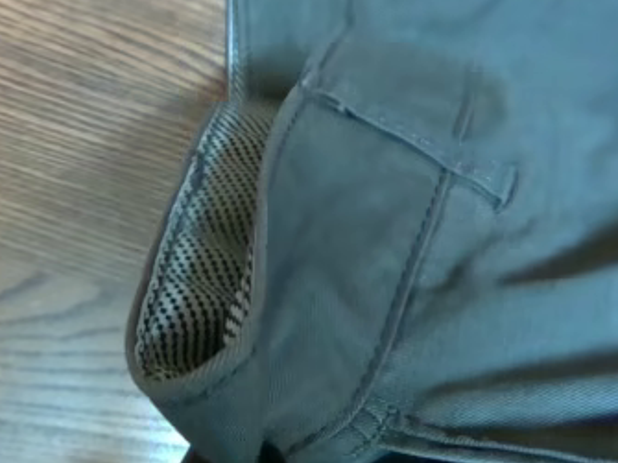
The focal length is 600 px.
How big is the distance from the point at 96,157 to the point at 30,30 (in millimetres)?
56

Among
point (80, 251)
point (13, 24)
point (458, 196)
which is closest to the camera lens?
point (13, 24)

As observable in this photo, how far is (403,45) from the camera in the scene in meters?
0.314

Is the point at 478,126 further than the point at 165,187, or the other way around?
the point at 478,126

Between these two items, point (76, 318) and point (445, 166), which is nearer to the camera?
point (76, 318)

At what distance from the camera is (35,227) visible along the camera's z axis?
0.250 metres

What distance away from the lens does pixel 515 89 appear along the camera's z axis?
32.6 cm

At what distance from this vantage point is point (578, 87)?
1.084 feet

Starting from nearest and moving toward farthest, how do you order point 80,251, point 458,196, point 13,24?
point 13,24 → point 80,251 → point 458,196

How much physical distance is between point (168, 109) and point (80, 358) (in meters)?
0.121

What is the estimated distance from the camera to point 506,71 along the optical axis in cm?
32.5

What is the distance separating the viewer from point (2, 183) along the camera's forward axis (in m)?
0.244

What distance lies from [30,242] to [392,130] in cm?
18.3

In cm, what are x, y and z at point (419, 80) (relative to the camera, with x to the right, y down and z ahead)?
(5.5, -7.7, 31.8)

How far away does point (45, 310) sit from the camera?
0.848 ft

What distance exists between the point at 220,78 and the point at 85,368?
145mm

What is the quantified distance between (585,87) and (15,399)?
32.6cm

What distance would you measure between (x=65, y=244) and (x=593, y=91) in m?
0.276

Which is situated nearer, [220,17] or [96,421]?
[220,17]

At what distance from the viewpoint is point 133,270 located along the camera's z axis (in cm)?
26.0

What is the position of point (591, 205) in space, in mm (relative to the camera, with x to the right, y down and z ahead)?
(146, -13, 332)

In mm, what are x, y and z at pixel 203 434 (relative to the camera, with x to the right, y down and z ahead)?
(-16, 31, 90)

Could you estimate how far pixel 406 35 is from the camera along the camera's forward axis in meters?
0.313
